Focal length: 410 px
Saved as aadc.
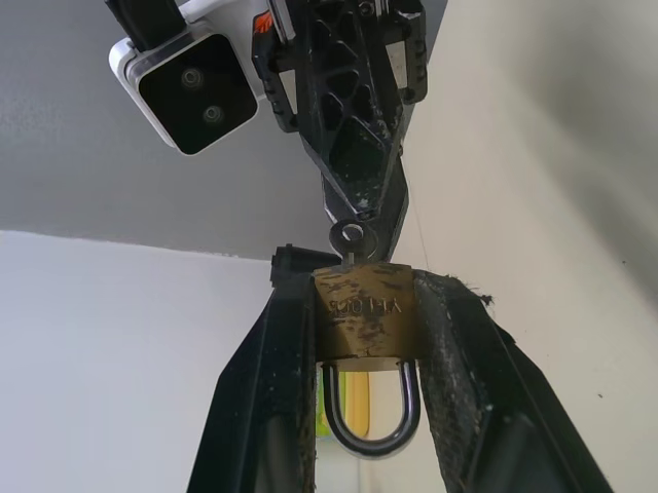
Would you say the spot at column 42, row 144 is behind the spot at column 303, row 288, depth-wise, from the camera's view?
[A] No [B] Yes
[B] Yes
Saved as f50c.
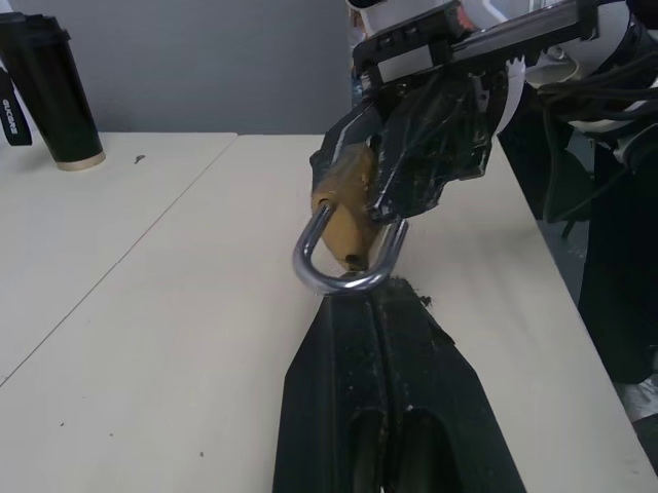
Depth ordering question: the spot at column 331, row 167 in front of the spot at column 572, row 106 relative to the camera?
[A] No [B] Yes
[B] Yes
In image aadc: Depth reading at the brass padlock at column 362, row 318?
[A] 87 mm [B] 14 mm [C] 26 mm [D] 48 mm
[A] 87 mm
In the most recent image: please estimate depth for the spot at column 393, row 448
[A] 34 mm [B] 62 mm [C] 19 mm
[B] 62 mm
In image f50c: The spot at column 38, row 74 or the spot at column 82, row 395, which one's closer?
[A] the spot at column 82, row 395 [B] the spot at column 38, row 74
[A] the spot at column 82, row 395
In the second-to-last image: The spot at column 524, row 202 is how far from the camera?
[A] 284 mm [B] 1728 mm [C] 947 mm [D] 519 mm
[A] 284 mm
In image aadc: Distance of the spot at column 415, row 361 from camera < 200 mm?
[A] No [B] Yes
[B] Yes
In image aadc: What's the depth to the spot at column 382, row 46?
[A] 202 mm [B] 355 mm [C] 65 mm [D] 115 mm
[D] 115 mm
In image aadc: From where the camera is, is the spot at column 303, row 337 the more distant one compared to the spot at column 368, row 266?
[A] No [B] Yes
[A] No
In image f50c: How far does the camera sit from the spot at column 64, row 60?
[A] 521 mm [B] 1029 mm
[A] 521 mm
